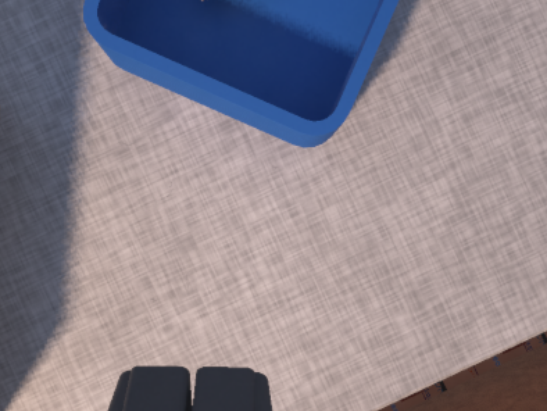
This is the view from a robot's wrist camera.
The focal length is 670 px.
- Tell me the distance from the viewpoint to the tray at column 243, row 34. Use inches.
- Approx. 14.7 in
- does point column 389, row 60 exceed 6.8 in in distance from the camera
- Yep
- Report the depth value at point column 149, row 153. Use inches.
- Approx. 14.7 in
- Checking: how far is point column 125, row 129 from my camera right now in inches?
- Approx. 14.7 in
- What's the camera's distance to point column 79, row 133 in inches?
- Approx. 14.6 in
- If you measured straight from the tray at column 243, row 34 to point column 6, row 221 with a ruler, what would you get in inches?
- Approx. 6.6 in
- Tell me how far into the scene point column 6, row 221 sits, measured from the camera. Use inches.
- Approx. 14.5 in
